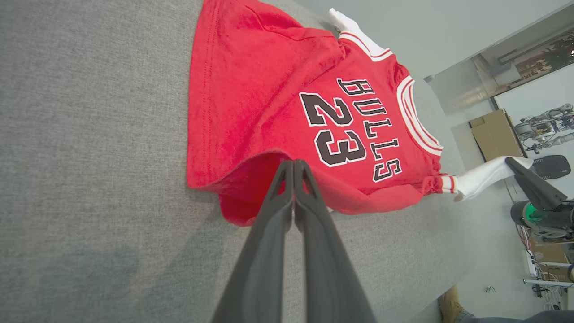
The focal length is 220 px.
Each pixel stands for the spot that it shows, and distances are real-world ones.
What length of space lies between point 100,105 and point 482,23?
1183 millimetres

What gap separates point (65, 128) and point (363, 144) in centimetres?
28.4

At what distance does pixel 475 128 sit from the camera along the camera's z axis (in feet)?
7.030

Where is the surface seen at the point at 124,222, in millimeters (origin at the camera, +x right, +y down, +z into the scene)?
(-102, 42, 134)

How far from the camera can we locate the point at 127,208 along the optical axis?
0.137 metres

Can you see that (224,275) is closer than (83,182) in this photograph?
No

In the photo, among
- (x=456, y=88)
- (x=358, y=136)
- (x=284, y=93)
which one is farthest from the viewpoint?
(x=456, y=88)

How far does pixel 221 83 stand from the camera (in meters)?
0.199

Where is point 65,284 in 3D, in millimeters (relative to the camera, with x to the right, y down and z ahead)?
(-122, 72, 112)

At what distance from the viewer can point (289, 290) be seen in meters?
0.185

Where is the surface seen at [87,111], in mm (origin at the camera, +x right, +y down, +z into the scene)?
(-130, -28, 138)

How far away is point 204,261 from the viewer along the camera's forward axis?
0.154m

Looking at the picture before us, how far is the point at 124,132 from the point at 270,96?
131mm

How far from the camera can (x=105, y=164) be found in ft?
0.445

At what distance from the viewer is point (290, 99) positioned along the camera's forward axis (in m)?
0.239

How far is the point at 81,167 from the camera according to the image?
129mm

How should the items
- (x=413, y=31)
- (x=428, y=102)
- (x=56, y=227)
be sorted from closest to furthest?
(x=56, y=227) < (x=428, y=102) < (x=413, y=31)

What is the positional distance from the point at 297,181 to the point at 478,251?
2.014ft

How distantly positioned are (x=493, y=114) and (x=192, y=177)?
109.47 inches

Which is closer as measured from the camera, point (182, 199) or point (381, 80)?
point (182, 199)

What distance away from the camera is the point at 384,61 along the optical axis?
39.7 centimetres

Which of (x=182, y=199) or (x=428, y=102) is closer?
(x=182, y=199)

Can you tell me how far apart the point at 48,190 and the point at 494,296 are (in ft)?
6.805
